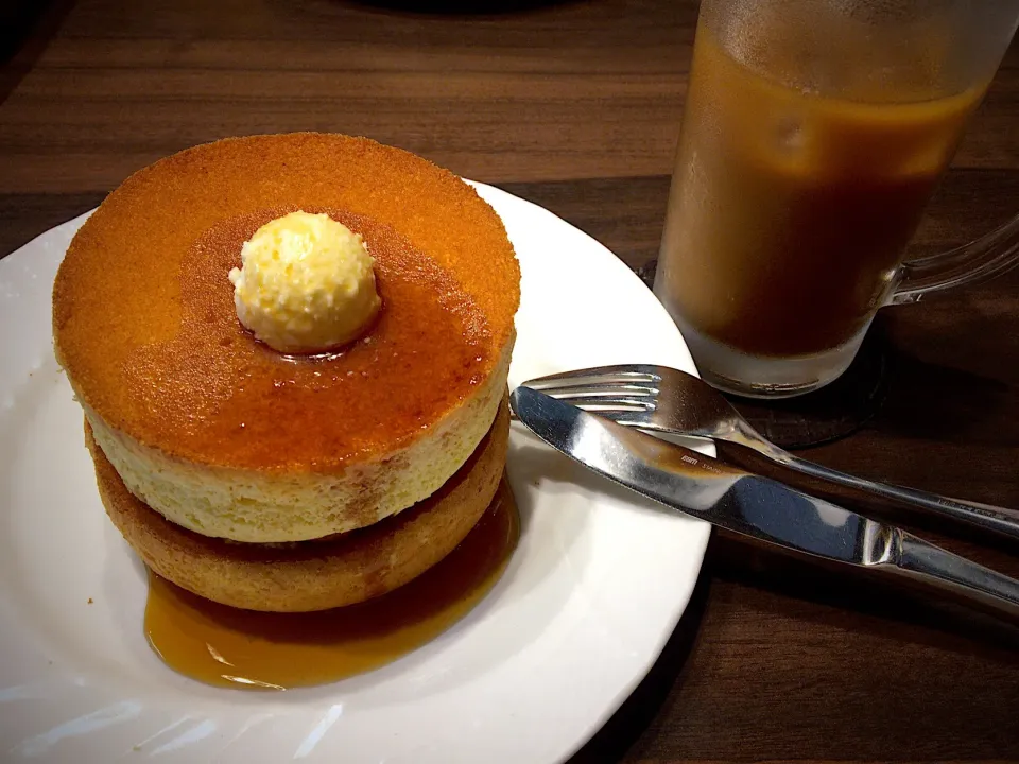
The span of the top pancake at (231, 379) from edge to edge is 12.6 centimeters.
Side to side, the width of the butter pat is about 3.7 centimeters.
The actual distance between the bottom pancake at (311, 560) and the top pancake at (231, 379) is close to 5.4 centimeters.
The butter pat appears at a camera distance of 33.3 centimeters.
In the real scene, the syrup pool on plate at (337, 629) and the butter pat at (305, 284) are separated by 10.0 centimeters, point to point.
